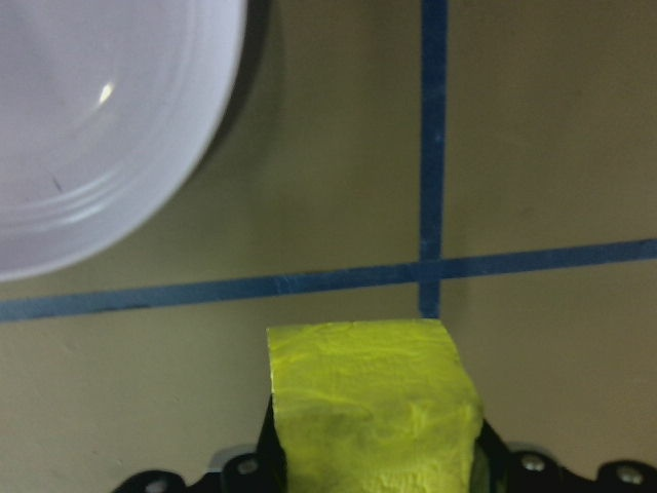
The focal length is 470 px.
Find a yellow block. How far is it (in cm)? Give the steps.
Pixel: (377, 405)
Opposite edges: (274, 406), (480, 406)
Size in the image = 480 − 274 = 206 px
Real size ≈ 5.5 cm
Depth = focal length × real size / size in the image = 470 × 5.5 / 206 = 12.5 cm
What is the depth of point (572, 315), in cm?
22.1
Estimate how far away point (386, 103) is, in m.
0.180
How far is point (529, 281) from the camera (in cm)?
21.3
